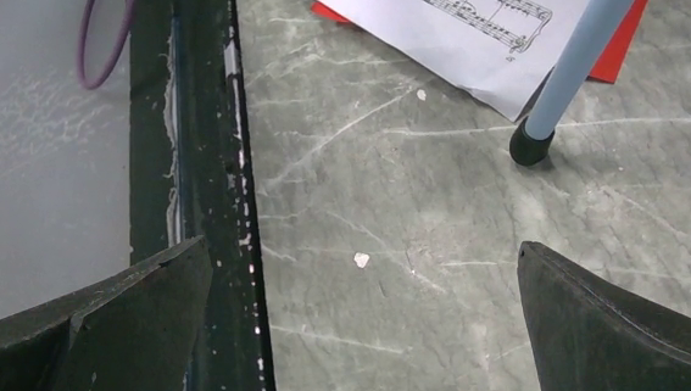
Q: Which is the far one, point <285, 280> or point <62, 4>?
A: point <62, 4>
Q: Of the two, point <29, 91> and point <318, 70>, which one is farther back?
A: point <29, 91>
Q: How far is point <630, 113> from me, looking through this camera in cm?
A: 25.5 centimetres
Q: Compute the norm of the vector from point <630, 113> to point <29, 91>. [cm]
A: 58.8 centimetres
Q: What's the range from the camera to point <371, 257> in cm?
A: 31.1 centimetres
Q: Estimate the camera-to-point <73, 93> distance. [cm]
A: 53.6 centimetres
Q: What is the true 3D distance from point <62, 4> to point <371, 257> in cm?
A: 50.5 centimetres
